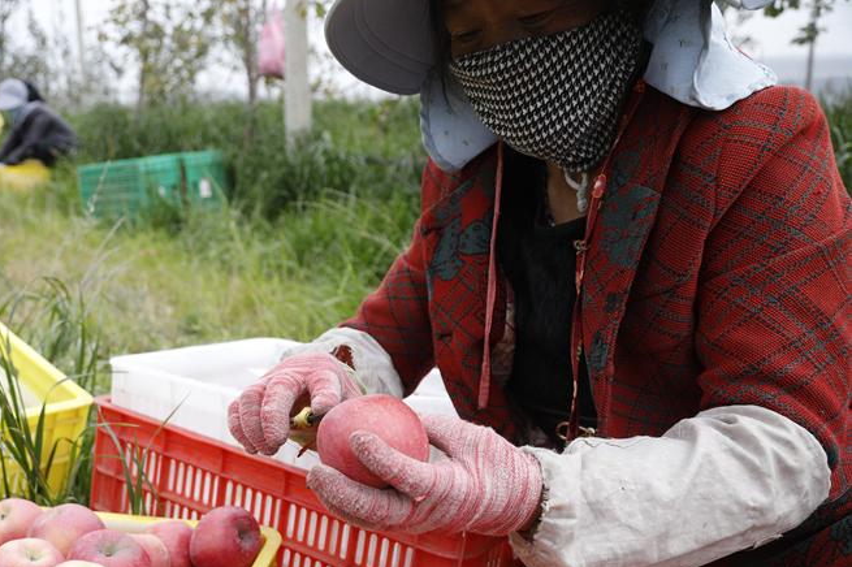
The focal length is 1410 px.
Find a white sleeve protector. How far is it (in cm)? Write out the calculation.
Position in the image: (674, 497)
Edge pixels: (510, 539), (825, 455)
Span in the image = sqrt((825 - 510)**2 + (539 - 455)**2) = 326 px
Actual span ~ 25.0 cm
Distance = focal length * actual span / span in the image = 1410 * 25.0 / 326 = 108.1 cm
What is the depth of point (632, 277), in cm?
119.7
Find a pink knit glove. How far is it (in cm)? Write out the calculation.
Position in the image: (437, 488)
Edge pixels: (307, 485), (541, 480)
Span in the image = sqrt((541 - 307)**2 + (485 - 480)**2) = 234 px
Actual span ~ 17.8 cm
Distance = focal length * actual span / span in the image = 1410 * 17.8 / 234 = 107.3 cm
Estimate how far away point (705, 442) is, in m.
1.086
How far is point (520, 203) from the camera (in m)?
1.368
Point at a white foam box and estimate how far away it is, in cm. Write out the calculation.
Position in the image: (219, 385)
Edge pixels: (112, 380), (450, 403)
Span in the image = sqrt((450 - 112)**2 + (403 - 380)**2) = 339 px
Actual span ~ 36.4 cm
Distance = focal length * actual span / span in the image = 1410 * 36.4 / 339 = 151.4 cm
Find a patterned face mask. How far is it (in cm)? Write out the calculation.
Position in the image: (556, 90)
Edge pixels: (475, 111), (636, 69)
Span in the image = sqrt((636 - 475)**2 + (111 - 69)**2) = 166 px
Actual span ~ 14.5 cm
Distance = focal length * actual span / span in the image = 1410 * 14.5 / 166 = 123.2 cm
